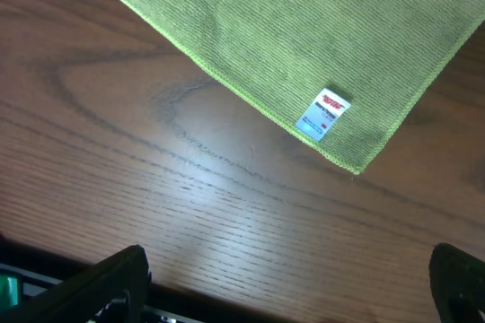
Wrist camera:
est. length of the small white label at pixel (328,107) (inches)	1.3
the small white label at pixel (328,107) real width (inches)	0.8
